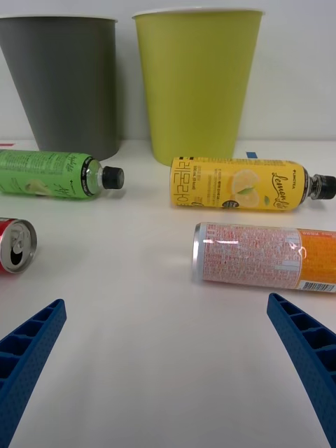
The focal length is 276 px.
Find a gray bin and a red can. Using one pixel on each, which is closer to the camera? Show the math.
Gray bin: at (67, 77), depth ≈ 43.2 cm
Red can: at (15, 245), depth ≈ 26.1 cm
Compare the depths: 26.1 < 43.2
Closer: red can
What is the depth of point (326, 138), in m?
0.632
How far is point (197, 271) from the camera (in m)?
0.241
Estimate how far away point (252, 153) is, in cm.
55.9
